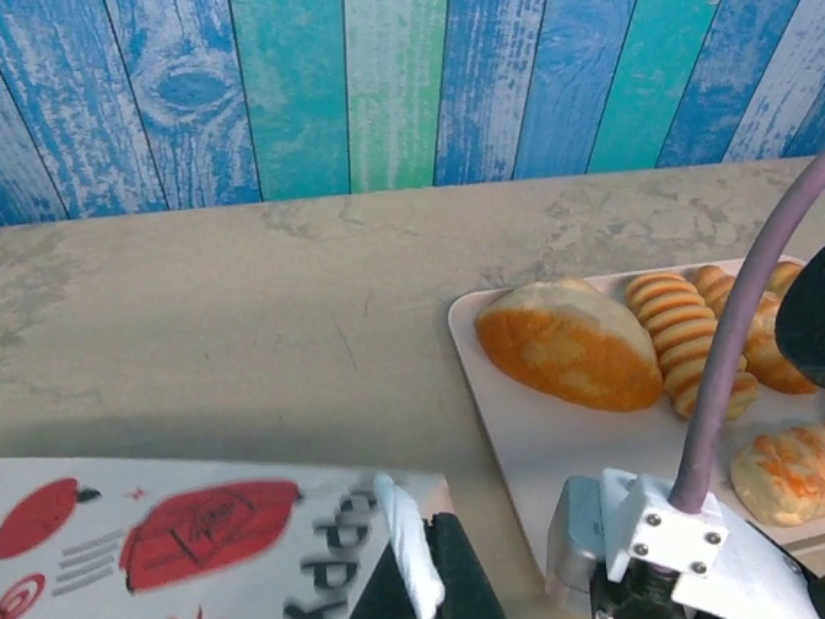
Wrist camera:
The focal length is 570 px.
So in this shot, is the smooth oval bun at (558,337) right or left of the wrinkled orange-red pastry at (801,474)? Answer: left
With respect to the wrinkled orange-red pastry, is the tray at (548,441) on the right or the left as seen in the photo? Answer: left
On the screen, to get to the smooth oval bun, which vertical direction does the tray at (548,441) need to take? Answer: up
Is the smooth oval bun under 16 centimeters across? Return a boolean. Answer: True
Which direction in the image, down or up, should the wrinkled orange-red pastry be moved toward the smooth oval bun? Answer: up
